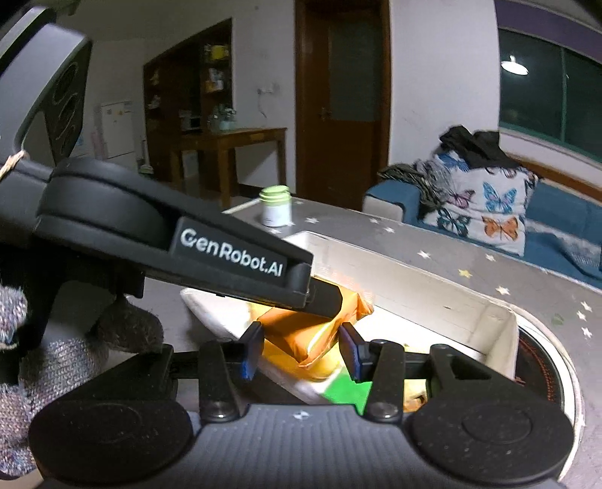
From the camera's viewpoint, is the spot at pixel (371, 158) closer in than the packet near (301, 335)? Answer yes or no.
no
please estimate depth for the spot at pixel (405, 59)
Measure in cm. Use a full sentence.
The z-distance from the camera to the spot at pixel (405, 59) is 149.5 centimetres.
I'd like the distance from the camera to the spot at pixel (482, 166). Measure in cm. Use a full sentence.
Looking through the camera, the spot at pixel (482, 166) is about 125.0 centimetres away.
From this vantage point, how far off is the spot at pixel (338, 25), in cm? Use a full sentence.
The camera sees the spot at pixel (338, 25) at a depth of 180.9 centimetres.
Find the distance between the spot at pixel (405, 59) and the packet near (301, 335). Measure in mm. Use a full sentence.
Taking depth into account, the spot at pixel (405, 59) and the packet near (301, 335) are 2128 millimetres apart.
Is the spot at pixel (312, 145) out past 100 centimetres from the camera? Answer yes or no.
yes
